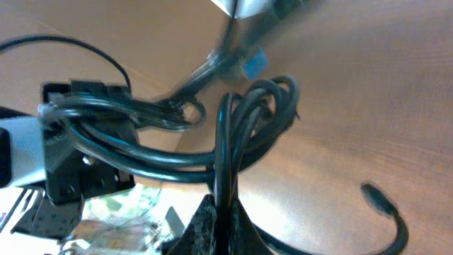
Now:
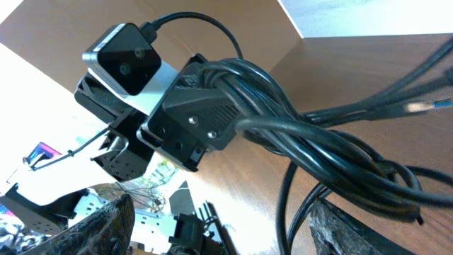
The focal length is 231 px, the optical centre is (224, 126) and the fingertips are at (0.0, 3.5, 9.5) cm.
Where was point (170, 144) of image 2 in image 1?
[89, 189]
